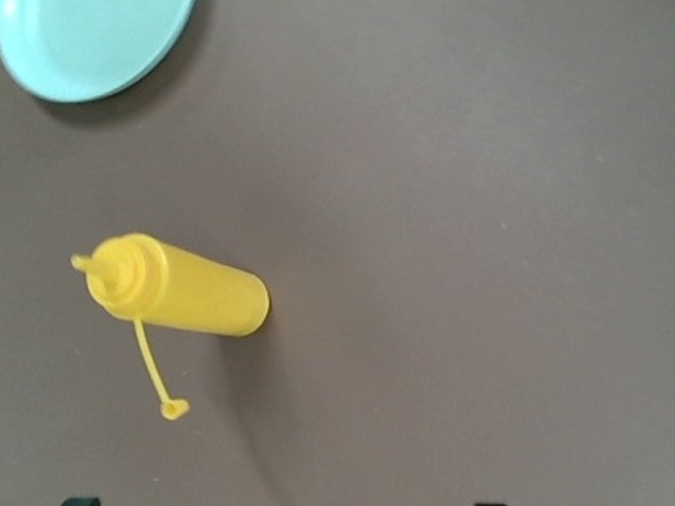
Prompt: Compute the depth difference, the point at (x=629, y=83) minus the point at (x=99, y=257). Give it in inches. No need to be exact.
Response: Looks like 3 inches.

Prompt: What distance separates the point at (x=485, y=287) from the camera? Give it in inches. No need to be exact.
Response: Depth: 18 inches.

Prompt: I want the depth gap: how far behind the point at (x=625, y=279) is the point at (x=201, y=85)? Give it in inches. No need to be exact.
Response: Estimated 5 inches.

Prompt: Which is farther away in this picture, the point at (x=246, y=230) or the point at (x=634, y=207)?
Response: The point at (x=246, y=230), it's more distant.

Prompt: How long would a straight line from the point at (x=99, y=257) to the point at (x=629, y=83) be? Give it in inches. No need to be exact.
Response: approx 13 inches

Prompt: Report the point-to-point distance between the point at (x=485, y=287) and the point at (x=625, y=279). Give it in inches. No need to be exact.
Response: Around 3 inches, point to point.

